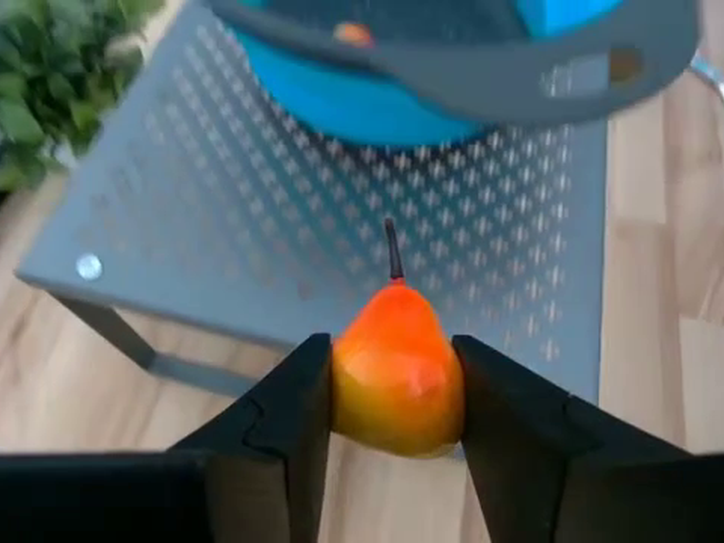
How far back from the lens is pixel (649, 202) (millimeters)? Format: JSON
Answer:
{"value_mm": 409}
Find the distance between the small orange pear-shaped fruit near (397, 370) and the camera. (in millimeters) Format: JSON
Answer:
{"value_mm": 94}
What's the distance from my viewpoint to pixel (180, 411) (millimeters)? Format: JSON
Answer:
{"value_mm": 316}
